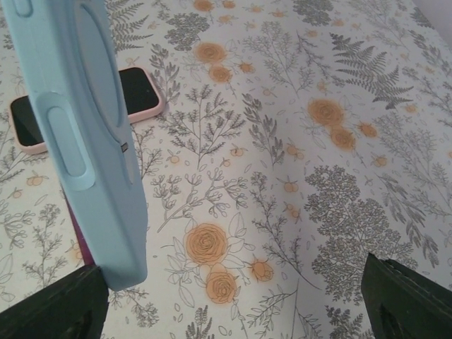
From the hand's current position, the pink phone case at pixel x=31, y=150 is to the left.
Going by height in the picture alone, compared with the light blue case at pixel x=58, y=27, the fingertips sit lower.
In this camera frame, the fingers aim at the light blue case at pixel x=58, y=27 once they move up.
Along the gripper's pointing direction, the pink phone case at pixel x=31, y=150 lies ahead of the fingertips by 8 inches.
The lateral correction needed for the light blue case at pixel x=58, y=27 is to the left.
